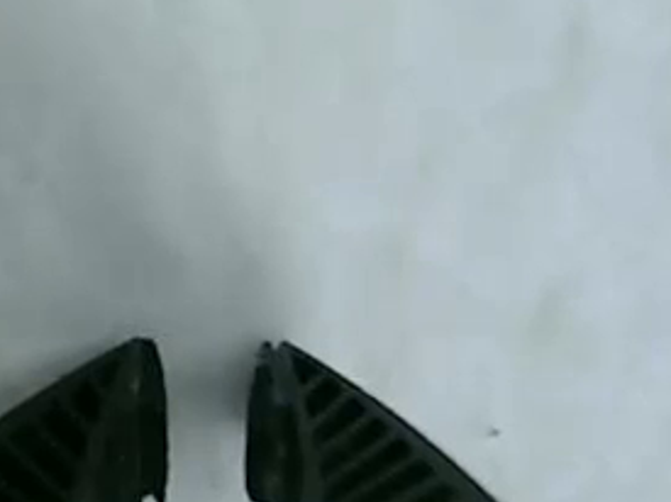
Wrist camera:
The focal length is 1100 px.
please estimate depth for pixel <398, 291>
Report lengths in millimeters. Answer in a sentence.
Looking through the camera, pixel <398, 291> is about 148 mm away.
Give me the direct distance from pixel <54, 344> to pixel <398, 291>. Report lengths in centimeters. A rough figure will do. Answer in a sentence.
The estimated distance from pixel <398, 291> to pixel <54, 344> is 5 cm.
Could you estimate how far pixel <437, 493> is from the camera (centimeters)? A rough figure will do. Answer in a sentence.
From where the picture was taken, pixel <437, 493> is about 11 cm away.
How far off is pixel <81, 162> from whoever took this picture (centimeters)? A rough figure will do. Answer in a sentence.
Pixel <81, 162> lies at roughly 13 cm from the camera.
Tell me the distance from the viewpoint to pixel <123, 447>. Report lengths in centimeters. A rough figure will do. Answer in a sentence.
The depth of pixel <123, 447> is 12 cm.
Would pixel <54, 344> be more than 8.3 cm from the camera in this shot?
yes
